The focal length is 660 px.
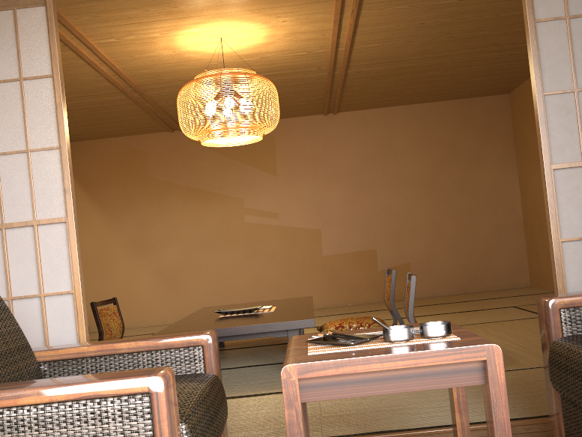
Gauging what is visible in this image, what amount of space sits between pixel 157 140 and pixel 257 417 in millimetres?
6107

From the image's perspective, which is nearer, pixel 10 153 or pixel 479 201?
pixel 10 153

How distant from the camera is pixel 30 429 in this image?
149 cm

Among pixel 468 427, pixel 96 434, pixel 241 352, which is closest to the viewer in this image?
pixel 96 434

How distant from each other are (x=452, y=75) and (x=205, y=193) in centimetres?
340

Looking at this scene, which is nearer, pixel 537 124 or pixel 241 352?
pixel 537 124

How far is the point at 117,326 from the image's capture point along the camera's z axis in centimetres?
553

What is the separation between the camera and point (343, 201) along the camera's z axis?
8603 millimetres

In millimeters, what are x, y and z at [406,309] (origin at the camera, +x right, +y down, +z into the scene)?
(791, 627, 4530)

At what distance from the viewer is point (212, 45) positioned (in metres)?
5.43

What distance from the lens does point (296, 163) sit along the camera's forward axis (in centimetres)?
864

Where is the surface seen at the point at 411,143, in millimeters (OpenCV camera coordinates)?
(1558, -966, 8612)

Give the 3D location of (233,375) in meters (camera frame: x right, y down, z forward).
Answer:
(-0.38, 1.04, 4.34)

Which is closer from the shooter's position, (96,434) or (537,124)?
(96,434)

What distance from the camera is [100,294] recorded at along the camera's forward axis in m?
8.63

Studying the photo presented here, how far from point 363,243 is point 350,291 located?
0.64m

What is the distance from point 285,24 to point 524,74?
3.69 meters

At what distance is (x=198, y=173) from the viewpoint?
28.4 feet

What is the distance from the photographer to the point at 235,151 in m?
8.67

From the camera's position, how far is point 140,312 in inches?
339

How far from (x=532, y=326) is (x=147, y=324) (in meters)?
5.13

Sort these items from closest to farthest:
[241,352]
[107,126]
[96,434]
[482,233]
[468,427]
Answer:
[96,434] → [468,427] → [241,352] → [107,126] → [482,233]

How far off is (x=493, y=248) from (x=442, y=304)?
59.3 inches
